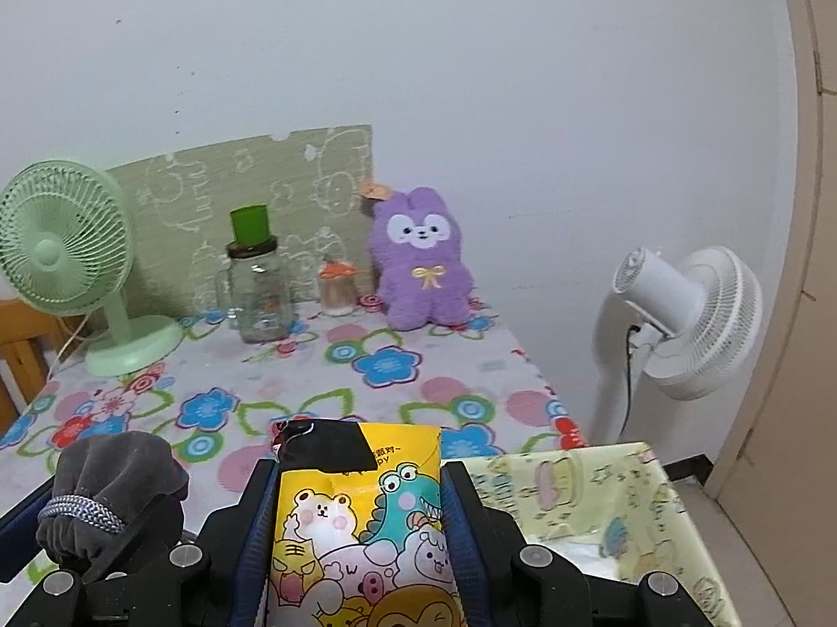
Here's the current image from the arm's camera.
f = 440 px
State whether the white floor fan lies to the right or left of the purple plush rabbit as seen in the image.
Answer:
right
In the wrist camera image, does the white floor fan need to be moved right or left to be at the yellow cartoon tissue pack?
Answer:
left
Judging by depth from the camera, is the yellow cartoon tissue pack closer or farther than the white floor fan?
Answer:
closer
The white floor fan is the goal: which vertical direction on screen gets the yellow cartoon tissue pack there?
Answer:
up
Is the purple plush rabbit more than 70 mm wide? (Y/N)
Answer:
Y
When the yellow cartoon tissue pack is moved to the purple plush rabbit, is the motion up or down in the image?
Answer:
up
